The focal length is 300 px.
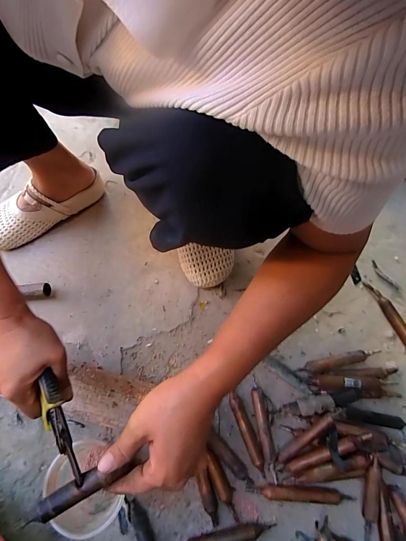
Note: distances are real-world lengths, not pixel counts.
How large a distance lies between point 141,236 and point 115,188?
0.141 m

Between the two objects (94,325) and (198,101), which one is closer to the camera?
(198,101)

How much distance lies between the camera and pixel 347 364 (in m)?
0.518

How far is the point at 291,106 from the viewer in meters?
0.155

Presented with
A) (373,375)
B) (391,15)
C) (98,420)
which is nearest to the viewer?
(391,15)

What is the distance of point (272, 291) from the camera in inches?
12.12

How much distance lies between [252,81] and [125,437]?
28.8 cm

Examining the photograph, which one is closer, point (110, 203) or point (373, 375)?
point (373, 375)

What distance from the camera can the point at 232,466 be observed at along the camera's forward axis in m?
0.451

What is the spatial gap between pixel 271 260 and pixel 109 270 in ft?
1.099

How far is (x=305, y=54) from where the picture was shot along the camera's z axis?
14.2 centimetres

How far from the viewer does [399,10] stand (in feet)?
0.391

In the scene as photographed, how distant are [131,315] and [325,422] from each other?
0.342 m

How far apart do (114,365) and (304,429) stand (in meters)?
0.313

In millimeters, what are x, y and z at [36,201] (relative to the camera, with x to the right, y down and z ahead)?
(-311, -127, 538)

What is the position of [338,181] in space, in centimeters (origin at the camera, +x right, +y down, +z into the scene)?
(8.2, -5.5, 19.7)

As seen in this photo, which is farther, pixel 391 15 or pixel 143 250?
pixel 143 250

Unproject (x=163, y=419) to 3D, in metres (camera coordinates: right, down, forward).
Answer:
(-0.035, 0.125, 0.254)

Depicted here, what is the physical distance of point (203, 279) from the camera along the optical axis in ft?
1.756

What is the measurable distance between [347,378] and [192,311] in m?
0.266

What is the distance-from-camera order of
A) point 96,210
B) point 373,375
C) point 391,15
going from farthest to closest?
1. point 96,210
2. point 373,375
3. point 391,15

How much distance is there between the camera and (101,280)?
0.553 m

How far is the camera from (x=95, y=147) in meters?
0.675
